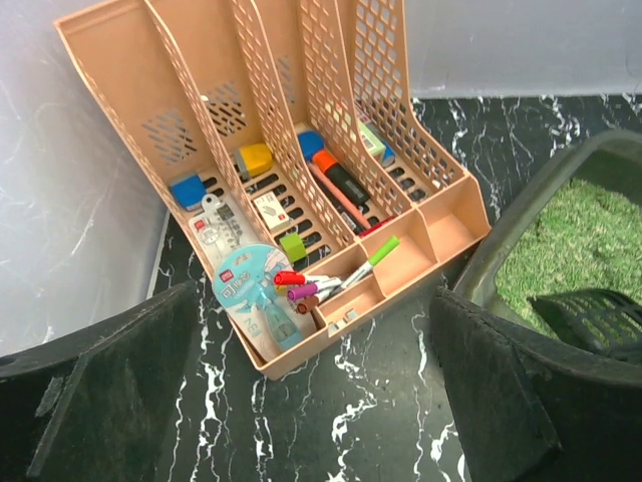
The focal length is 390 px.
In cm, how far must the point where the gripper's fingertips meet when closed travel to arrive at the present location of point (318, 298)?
25.4

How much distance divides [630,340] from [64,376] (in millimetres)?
484

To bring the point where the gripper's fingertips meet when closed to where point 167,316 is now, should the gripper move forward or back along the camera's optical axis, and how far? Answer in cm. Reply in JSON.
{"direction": "back", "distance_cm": 2.7}

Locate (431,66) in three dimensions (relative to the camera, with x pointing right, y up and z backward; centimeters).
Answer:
(18.7, 28.0, -61.8)

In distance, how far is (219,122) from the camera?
1.758 ft

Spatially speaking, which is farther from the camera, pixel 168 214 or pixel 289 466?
pixel 168 214

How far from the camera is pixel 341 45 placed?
1.352ft

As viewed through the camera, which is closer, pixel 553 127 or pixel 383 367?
pixel 383 367

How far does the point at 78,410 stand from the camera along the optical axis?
0.255ft

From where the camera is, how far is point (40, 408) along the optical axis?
0.220ft

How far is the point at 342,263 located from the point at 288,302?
0.080 metres

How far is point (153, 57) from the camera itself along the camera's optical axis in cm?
41.3

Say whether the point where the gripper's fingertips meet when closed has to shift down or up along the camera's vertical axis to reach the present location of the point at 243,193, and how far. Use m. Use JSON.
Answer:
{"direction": "up", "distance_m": 0.079}

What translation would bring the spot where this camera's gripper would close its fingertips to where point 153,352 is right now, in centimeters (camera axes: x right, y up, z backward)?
(-4.4, -1.3, 3.7)

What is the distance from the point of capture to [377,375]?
460 mm

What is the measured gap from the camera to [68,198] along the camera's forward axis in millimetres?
390

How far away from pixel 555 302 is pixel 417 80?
1.323 ft

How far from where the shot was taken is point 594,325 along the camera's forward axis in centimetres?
39.9

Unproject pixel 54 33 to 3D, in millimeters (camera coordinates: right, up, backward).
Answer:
(-246, 199, -368)

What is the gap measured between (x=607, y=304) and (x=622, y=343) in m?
0.052

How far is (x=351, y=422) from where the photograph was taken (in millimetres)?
439

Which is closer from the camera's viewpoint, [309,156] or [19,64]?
[19,64]

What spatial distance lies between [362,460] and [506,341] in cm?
39.4

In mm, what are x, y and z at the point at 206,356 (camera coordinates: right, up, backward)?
(-132, -139, -482)

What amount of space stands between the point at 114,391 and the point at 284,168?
0.497 meters

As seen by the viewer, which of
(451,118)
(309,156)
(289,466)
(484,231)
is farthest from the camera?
(451,118)

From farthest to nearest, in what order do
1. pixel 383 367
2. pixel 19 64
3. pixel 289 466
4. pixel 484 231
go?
pixel 484 231 → pixel 383 367 → pixel 289 466 → pixel 19 64
